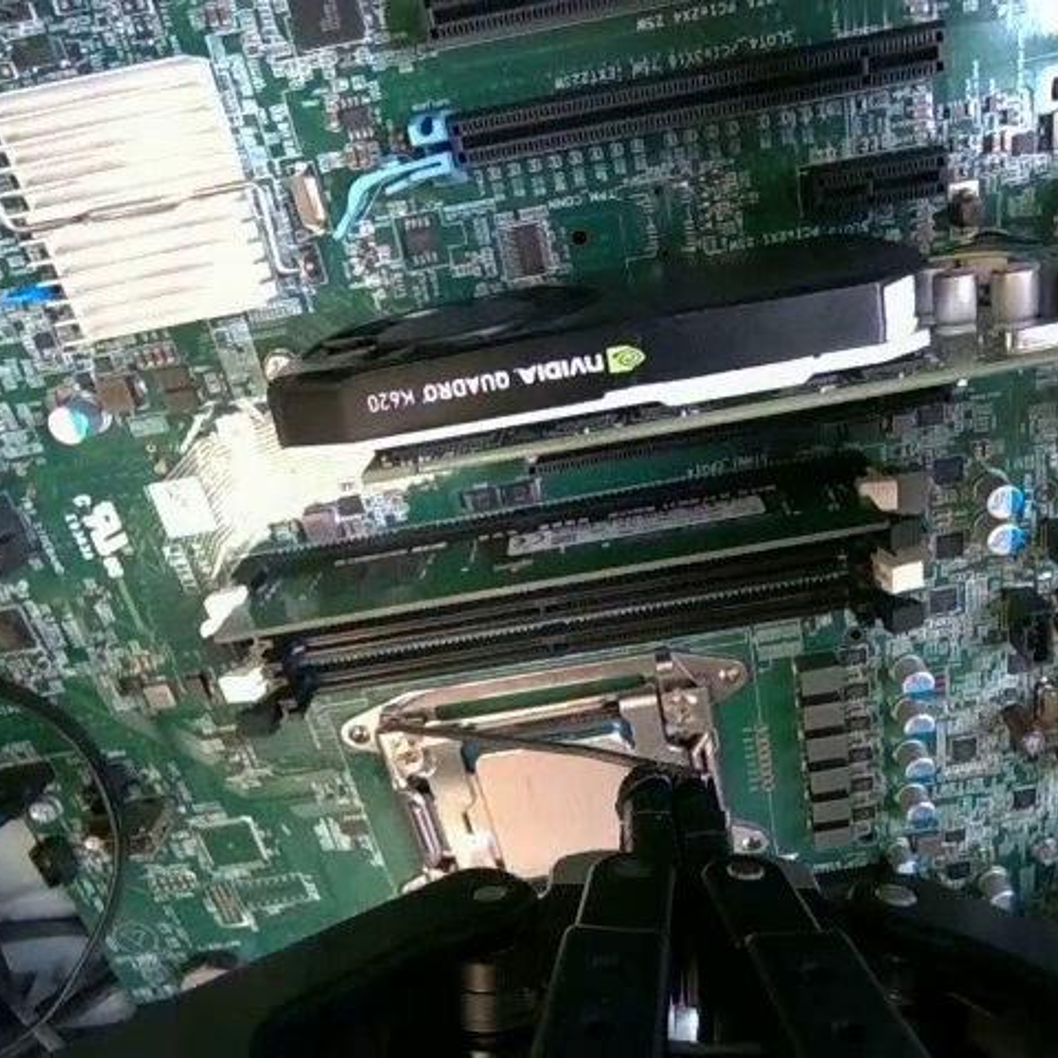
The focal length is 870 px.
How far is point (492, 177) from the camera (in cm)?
16.6
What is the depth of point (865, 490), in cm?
17.4
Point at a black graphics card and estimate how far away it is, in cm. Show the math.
Location: (761, 320)
Edges: (269, 399), (914, 297)
Apparent size = sqrt((914 - 269)^2 + (399 - 297)^2) = 653 px
Real size: about 8.6 cm
Depth = focal length * real size / apparent size = 870 * 8.6 / 653 = 11.5 cm
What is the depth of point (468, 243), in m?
0.171
